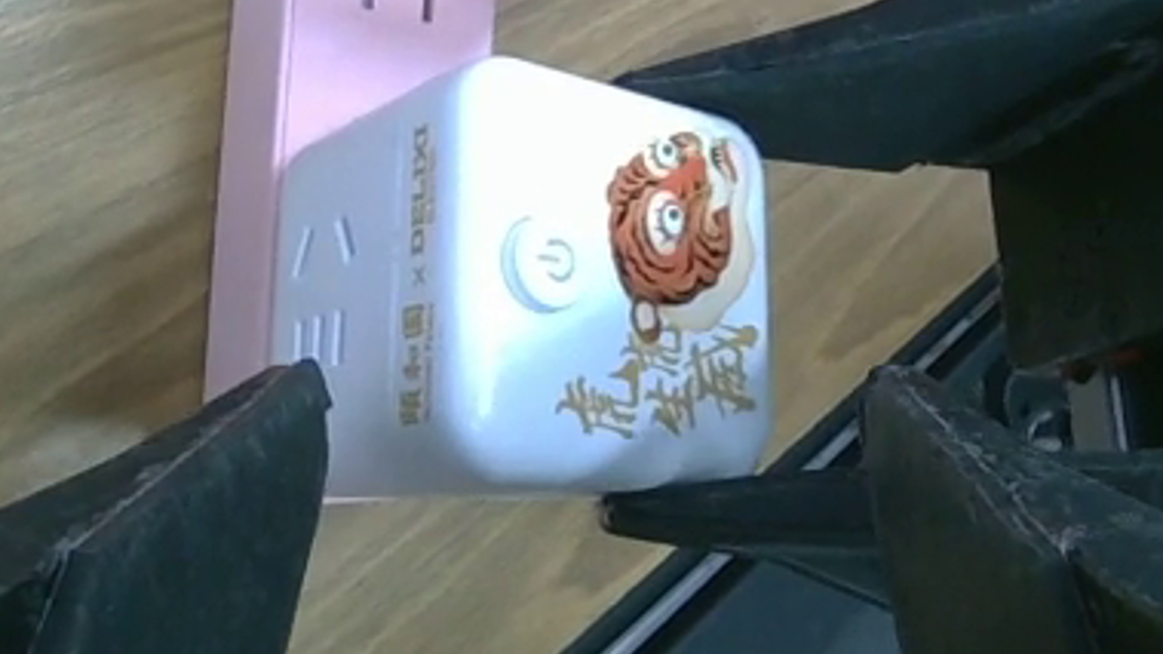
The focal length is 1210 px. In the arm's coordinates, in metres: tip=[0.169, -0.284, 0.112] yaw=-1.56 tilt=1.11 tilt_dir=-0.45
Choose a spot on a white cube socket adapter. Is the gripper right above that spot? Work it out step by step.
White cube socket adapter: at (526, 296)
Spot straight below the gripper: (565, 388)
Offset right in the image ≈ -0.006 m
Offset up in the image ≈ 0.012 m
Image right, in the arm's axes = (cos(yaw), sin(yaw)) = (cos(-1.56), sin(-1.56)) = (0.011, -1.000)
Image up, in the arm's axes = (-sin(yaw), cos(yaw)) = (1.000, 0.011)
Move = offset right * image right + offset up * image up = -0.006 * (0.011, -1.000) + 0.012 * (1.000, 0.011) = (0.012, 0.006) m
Target = tip + move = (0.169, -0.284) + (0.012, 0.006) = (0.181, -0.278) m
Length of the move = sqrt(0.012^2 + 0.006^2) = 0.013 m
Lined up (within 0.02 m)? 0.013 < 0.02, so yes
